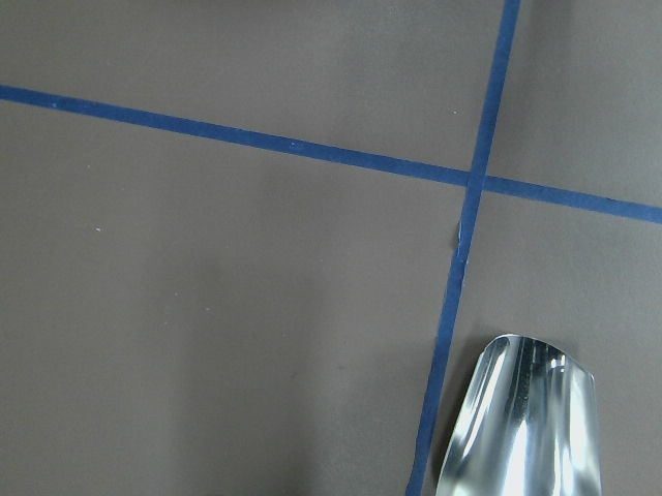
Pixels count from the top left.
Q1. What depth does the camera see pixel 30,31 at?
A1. 12.8 in

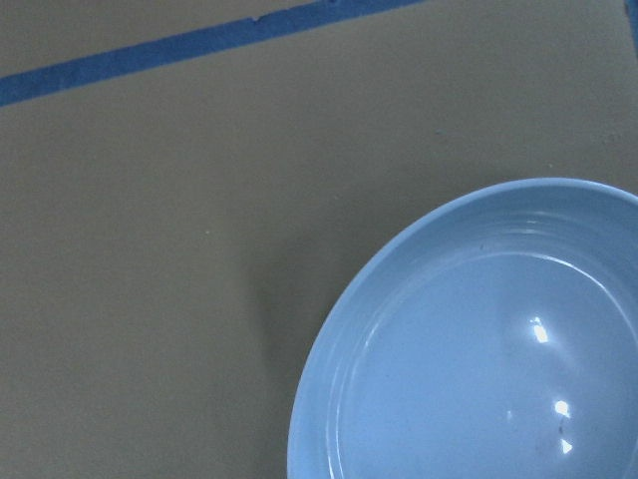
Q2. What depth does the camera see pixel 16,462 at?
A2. 6.6 in

